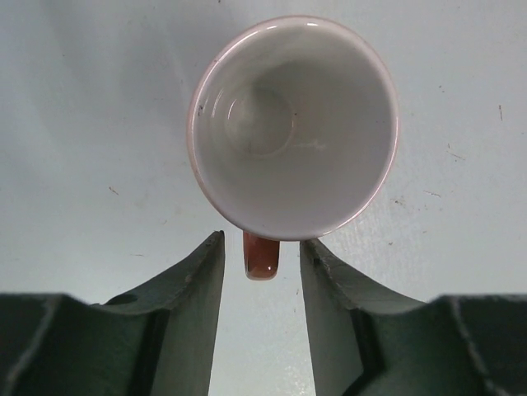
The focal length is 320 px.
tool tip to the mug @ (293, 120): 7 centimetres
